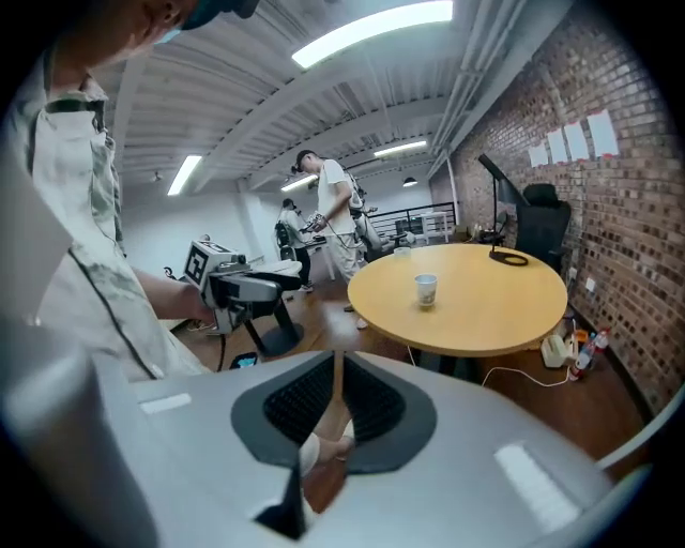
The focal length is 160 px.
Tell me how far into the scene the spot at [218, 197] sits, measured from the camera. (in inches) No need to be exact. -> 125in
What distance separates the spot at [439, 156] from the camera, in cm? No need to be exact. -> 375cm
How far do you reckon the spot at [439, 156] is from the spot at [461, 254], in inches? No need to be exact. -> 193in
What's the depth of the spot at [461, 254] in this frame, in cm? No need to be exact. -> 82cm
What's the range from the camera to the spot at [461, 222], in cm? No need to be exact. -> 374cm
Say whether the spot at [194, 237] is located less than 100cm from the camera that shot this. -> no
